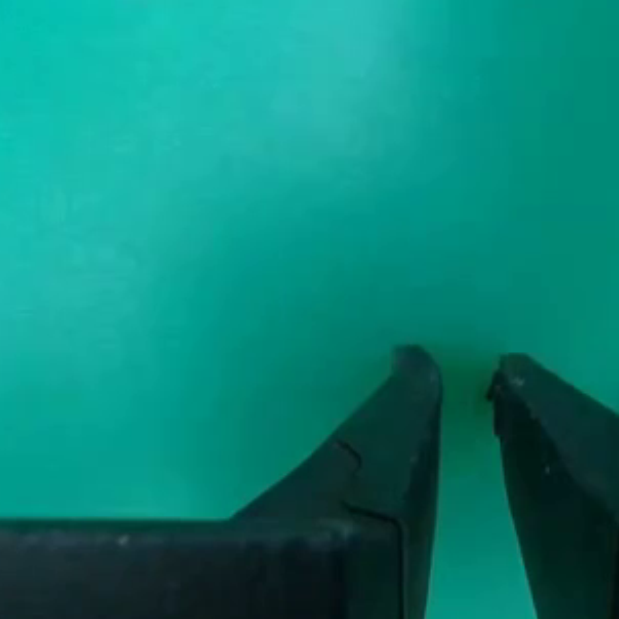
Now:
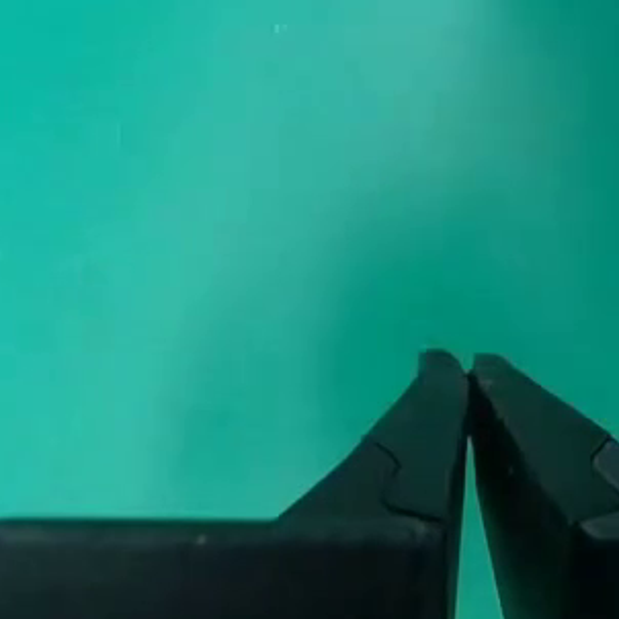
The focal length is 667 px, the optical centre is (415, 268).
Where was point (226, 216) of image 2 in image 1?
[47, 211]
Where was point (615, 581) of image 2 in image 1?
on the gripper
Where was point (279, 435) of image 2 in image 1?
hidden
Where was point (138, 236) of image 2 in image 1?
out of view
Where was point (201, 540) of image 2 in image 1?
on the gripper
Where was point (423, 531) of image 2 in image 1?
on the gripper
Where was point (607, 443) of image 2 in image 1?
on the gripper
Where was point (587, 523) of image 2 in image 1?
on the gripper
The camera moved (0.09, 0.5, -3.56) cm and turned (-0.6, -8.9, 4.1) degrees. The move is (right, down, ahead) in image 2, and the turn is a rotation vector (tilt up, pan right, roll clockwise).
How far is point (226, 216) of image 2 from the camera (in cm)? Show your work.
Match in image 1: (47, 211)
Lens distortion: small
With the camera's turn undone = (47, 211) rotated by (0.6, 8.9, -4.1) degrees = (169, 229)
Shift in x = 169 − 226 = -57 px
Pixels from centre = 169 − 415 = -246 px
Depth = (focal length × move right − pixels from centre × move ahead) ÷ shift = (667 × 0.09 − (-246) × (-3.56)) ÷ (-57) = (60.03 − 875.76) ÷ (-57) = -815.73 ÷ (-57) = 14.3 cm
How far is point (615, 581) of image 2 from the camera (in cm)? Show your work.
Match in image 1: it moves with the camera, so can't triangulate
Estimated depth ≈ 5.5 cm
